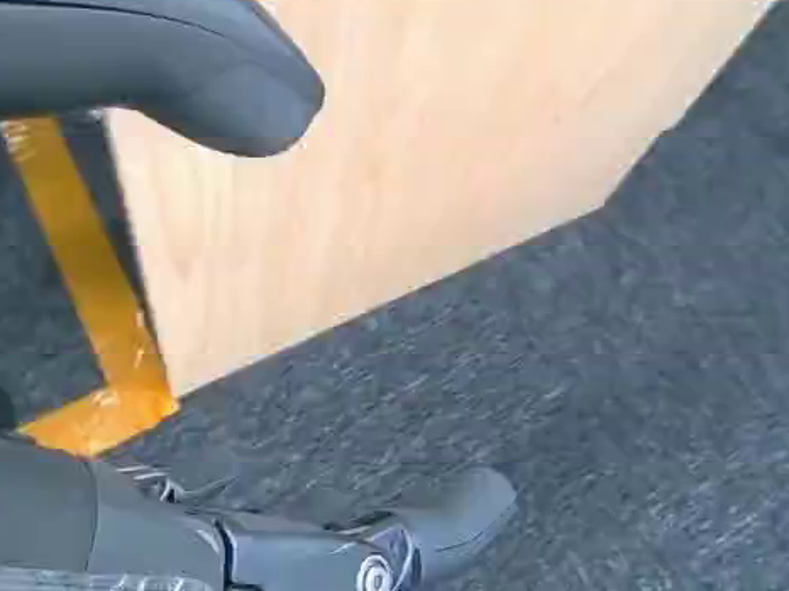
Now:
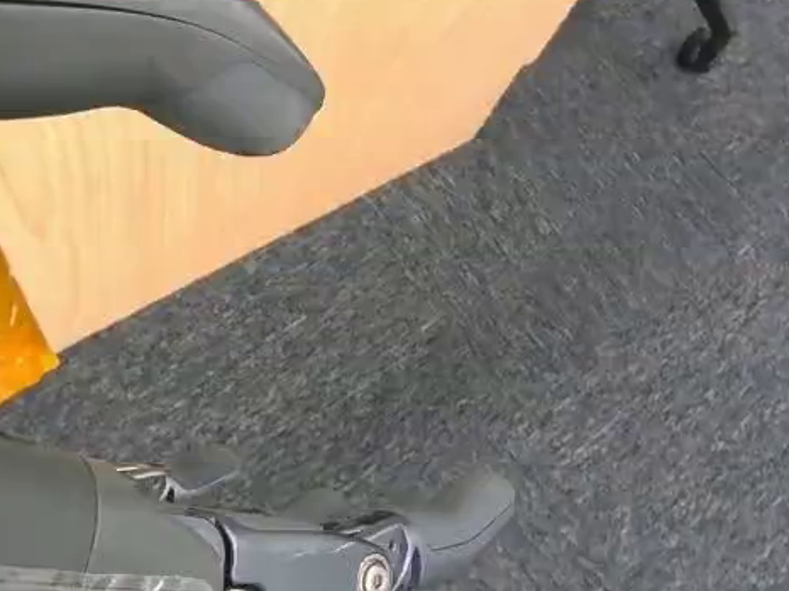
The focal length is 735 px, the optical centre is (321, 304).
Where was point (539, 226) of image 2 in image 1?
[672, 297]
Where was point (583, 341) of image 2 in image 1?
[722, 421]
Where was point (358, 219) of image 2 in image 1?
[482, 281]
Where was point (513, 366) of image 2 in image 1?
[645, 443]
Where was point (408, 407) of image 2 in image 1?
[531, 478]
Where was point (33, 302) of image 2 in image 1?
[163, 343]
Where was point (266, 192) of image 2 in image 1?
[395, 248]
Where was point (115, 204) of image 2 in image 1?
[256, 247]
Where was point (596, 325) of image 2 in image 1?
[738, 406]
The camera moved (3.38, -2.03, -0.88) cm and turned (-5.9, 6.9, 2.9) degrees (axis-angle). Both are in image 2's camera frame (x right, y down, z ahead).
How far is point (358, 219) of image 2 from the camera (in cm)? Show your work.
Same point in image 1: (482, 281)
Lens distortion: small
Corrected for the turn = (482, 281) rotated by (5.9, -6.9, -2.9) degrees = (389, 200)
Shift in x = 389 − 358 = 31 px
Pixels from centre = 389 − 321 = 68 px
Depth = (focal length × move right − pixels from centre × move ahead) ÷ shift = (735 × 3.38 − 68 × (-0.88)) ÷ 31 = (2484.3 − (-59.84)) ÷ 31 = 2544.14 ÷ 31 = 82.1 cm
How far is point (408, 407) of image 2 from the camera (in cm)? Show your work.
Same point in image 1: (531, 478)
Lens distortion: small
Corrected for the turn = (531, 478) rotated by (5.9, -6.9, -2.9) degrees = (441, 388)
Shift in x = 441 − 408 = 33 px
Pixels from centre = 441 − 321 = 120 px
Depth = (focal length × move right − pixels from centre × move ahead) ÷ shift = (735 × 3.38 − 120 × (-0.88)) ÷ 33 = (2484.3 − (-105.6)) ÷ 33 = 2589.9 ÷ 33 = 78.5 cm
